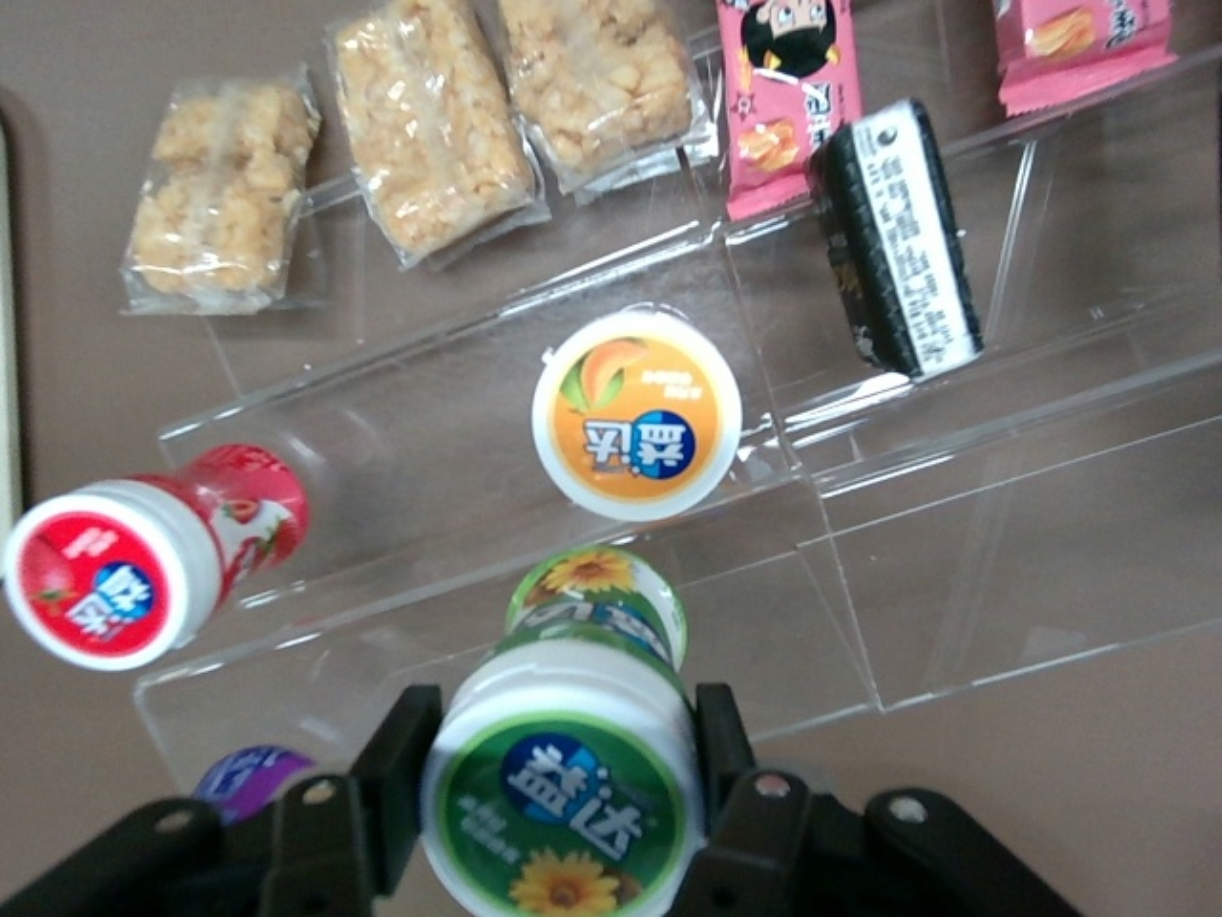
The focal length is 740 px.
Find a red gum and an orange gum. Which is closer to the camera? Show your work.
Red gum: pixel (113, 568), depth ≈ 21.0 cm
Orange gum: pixel (638, 421), depth ≈ 18.9 cm
Compare the depths: 18.9 < 21.0
Answer: orange gum
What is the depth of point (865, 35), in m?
0.32
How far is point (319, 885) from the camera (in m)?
0.08
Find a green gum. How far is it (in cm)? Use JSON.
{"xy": [560, 793], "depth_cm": 13.0}
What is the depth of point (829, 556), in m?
0.37
